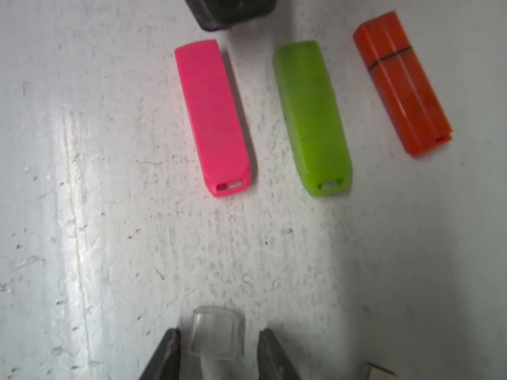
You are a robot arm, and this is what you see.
How far to the side of the end effector does the pink usb drive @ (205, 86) lie? Measure in mm.
6 left
gripper pushed 30 millimetres where it points... still short of the pink usb drive?
Yep
